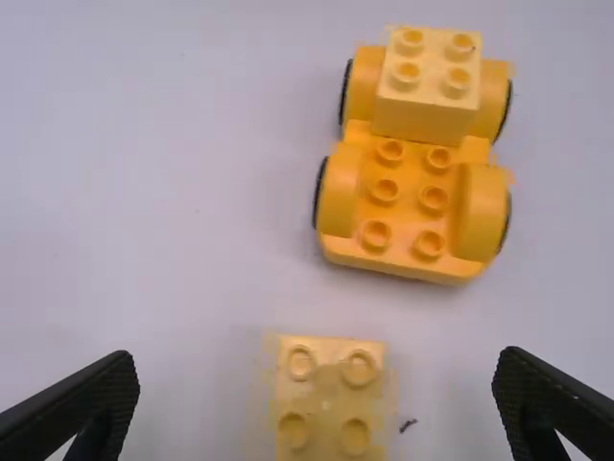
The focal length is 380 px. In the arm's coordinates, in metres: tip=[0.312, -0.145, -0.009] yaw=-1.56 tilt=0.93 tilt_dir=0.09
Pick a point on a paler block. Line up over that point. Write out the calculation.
Paler block: pixel (426, 91)
Going straight down, the gripper lands at: (321, 374)
Gap right in the picture: about 0.037 m
Gap up in the picture: about 0.083 m
Picture right, in the arm's axes = (cos(yaw), sin(yaw)) = (cos(-1.56), sin(-1.56)) = (0.011, -1.000)
Picture up, in the arm's axes = (-sin(yaw), cos(yaw)) = (1.000, 0.011)
Move = gap right * picture right + gap up * picture up = 0.037 * (0.011, -1.000) + 0.083 * (1.000, 0.011) = (0.083, -0.036) m
Goal = tip + move = (0.312, -0.145) + (0.083, -0.036) = (0.395, -0.181) m
Length of the move = sqrt(0.083^2 + (-0.036)^2) = 0.090 m
Already lined up (within 0.02 m)? 0.090 >= 0.02, so no
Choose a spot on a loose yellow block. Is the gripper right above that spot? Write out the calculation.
Loose yellow block: pixel (327, 396)
Going straight down, the gripper lands at: (321, 374)
Gap right in the picture: about 0.002 m
Gap up in the picture: about -0.005 m
Picture right, in the arm's axes = (cos(yaw), sin(yaw)) = (cos(-1.56), sin(-1.56)) = (0.011, -1.000)
Picture up, in the arm's axes = (-sin(yaw), cos(yaw)) = (1.000, 0.011)
Move = gap right * picture right + gap up * picture up = 0.002 * (0.011, -1.000) + (-0.005) * (1.000, 0.011) = (-0.005, -0.002) m
Goal = tip + move = (0.312, -0.145) + (-0.005, -0.002) = (0.307, -0.147) m
Length of the move = sqrt((-0.005)^2 + (-0.002)^2) = 0.005 m
Lined up (within 0.02 m)? 0.005 < 0.02, so yes
